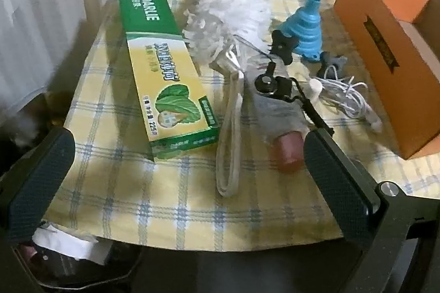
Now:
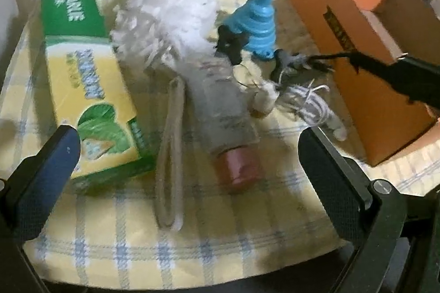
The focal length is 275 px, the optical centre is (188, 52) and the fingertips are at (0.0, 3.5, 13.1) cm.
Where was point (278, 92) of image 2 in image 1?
[323, 87]
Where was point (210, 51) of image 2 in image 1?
[266, 51]
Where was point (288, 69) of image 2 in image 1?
[331, 68]
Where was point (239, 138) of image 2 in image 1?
[290, 126]
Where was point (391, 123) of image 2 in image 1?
[423, 121]
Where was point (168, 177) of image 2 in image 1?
[227, 152]
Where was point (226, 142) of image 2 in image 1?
[279, 128]
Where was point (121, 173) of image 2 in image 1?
[191, 141]
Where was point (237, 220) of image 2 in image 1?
[284, 193]
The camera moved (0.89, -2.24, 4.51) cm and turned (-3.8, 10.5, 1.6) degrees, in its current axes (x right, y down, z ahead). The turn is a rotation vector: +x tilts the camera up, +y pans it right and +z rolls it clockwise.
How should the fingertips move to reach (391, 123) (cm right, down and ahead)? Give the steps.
In image 1: (423, 121)
Lens distortion: too large to triangulate
Depth ≈ 20.4 cm
Right of the camera ≈ 19.5 cm
Down from the camera ≈ 6.7 cm
Offset = (right, down, depth) - fingertips = (19.5, 6.7, 20.4) - (0.0, 3.5, 13.1) = (19.5, 3.2, 7.3) cm
Would closing now pinch that exact spot? no
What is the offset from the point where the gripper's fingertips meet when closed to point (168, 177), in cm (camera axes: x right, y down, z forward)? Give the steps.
In image 1: (227, 152)
Lens distortion: too large to triangulate
Depth ≈ 19.0 cm
Right of the camera ≈ -1.5 cm
Down from the camera ≈ 9.3 cm
Offset = (right, down, depth) - fingertips = (-1.5, 9.3, 19.0) - (0.0, 3.5, 13.1) = (-1.5, 5.8, 5.9) cm
Would closing now pinch that exact spot? no
